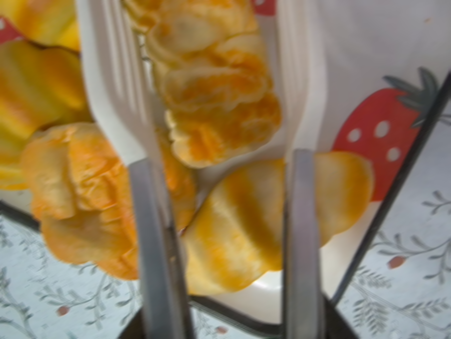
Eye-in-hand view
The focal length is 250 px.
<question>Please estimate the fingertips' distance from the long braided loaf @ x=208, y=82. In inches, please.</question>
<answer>3.2</answer>
